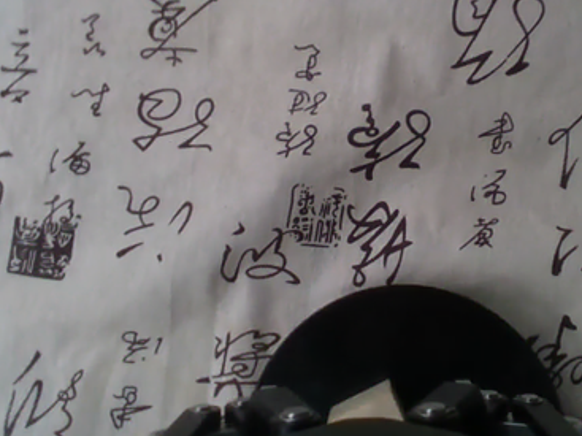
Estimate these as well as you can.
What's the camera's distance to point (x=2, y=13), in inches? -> 14.8 in.
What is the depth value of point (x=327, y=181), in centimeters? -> Roughly 35.2 cm.
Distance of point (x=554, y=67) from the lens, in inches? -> Its depth is about 13.2 in.
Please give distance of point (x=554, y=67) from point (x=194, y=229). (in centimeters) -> It comes to 19.4 cm.
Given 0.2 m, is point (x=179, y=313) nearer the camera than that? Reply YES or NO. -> NO
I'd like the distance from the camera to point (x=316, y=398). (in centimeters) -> Roughly 33.6 cm from the viewpoint.
